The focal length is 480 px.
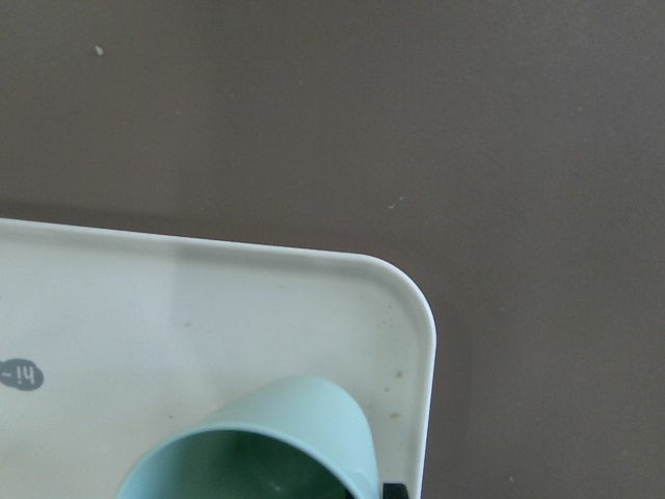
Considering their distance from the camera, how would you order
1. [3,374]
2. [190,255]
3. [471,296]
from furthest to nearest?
1. [3,374]
2. [190,255]
3. [471,296]

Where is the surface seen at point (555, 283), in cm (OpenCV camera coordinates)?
(9.1, 1.5, 19.8)

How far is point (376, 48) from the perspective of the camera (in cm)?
20.7

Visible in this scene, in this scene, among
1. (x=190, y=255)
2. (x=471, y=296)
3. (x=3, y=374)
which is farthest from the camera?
(x=3, y=374)

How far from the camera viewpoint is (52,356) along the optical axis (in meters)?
0.241

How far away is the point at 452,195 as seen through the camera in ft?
0.668

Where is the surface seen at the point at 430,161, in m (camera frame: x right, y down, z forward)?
(0.041, -0.037, 0.205)

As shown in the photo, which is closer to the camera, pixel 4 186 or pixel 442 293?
pixel 442 293

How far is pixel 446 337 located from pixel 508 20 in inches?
5.28

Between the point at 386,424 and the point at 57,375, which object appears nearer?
the point at 386,424

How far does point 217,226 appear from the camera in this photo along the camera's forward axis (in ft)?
0.731

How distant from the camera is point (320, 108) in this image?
0.212m

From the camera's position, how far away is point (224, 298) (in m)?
0.223

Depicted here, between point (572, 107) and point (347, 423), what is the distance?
0.159 m

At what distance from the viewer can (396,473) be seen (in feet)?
0.695

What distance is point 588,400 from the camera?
19.8cm

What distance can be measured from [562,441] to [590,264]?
0.075 metres

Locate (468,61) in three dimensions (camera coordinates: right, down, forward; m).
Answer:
(0.056, -0.078, 0.200)

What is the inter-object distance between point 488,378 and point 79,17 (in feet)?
0.832

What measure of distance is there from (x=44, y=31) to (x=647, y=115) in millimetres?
275

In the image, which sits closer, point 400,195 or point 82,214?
point 400,195

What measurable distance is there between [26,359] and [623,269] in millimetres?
282

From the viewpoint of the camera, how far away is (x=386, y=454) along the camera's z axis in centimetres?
21.3
